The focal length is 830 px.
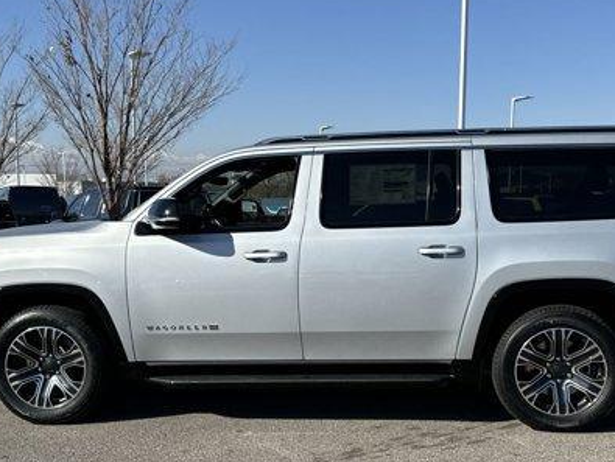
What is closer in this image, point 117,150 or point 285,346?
point 285,346

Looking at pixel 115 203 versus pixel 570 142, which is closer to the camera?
pixel 570 142

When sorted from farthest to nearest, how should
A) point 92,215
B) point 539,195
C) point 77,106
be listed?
1. point 92,215
2. point 77,106
3. point 539,195

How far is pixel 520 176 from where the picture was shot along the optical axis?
5364 mm

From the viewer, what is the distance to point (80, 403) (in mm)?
5712

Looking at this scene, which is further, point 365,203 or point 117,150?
point 117,150

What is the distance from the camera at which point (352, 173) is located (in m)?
5.49

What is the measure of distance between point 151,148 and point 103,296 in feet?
20.7

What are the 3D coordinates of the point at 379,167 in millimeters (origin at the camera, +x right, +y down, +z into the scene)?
(474, -420, 5471)

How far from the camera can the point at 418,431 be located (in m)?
5.44

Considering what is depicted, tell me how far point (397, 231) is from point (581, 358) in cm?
147

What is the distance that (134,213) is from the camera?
224 inches

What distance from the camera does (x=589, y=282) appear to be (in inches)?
205

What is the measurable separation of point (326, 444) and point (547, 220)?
2.03 metres

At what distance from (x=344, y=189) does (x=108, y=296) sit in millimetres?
1737

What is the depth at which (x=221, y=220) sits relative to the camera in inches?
222

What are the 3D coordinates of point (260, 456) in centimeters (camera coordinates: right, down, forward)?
(-28, 138, 498)

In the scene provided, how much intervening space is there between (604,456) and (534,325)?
0.92 metres

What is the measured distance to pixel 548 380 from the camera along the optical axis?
534cm

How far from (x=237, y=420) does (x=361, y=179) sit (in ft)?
6.28

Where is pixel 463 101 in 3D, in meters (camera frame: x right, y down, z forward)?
(2.61, -2.16, 13.89)

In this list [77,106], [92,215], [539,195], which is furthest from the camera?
[92,215]

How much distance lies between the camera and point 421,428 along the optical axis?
551cm
